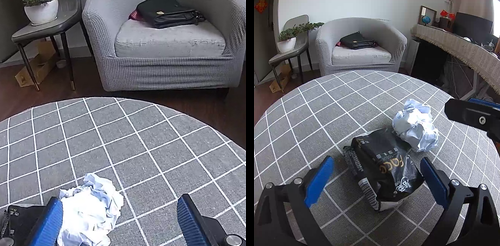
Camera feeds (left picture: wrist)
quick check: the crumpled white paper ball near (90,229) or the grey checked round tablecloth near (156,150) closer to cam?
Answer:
The crumpled white paper ball.
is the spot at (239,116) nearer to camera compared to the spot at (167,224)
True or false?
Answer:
False.
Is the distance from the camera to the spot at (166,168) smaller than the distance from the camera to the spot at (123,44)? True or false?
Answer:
True.
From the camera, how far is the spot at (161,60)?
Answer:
90.0 cm.
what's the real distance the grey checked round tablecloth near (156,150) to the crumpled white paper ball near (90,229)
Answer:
11.3 cm.
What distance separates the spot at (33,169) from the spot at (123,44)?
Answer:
76.9 cm.
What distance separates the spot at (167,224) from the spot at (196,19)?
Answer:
103.5 cm.
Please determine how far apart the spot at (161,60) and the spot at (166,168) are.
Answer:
76.6 cm.
